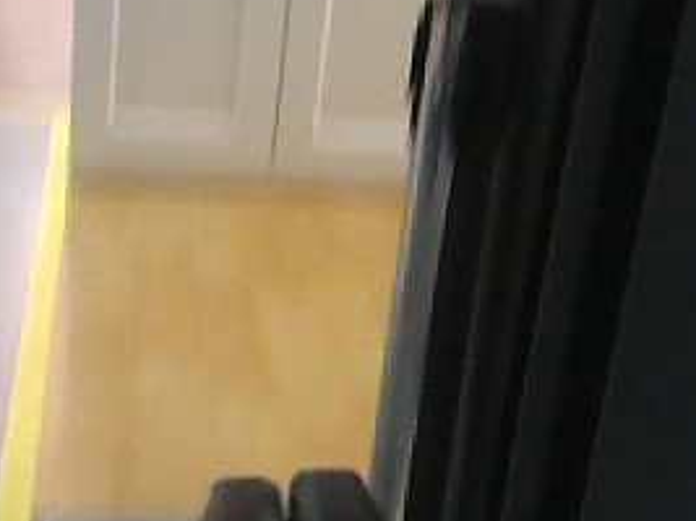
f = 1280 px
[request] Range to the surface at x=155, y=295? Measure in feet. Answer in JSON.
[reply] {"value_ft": 8.3}
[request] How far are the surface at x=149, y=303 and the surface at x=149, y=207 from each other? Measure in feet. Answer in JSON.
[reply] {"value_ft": 1.7}
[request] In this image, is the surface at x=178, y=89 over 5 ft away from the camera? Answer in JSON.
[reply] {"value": true}
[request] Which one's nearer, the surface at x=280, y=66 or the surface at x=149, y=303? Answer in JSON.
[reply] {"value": "surface at x=149, y=303"}
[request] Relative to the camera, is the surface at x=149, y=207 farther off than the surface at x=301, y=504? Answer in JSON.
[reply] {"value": true}
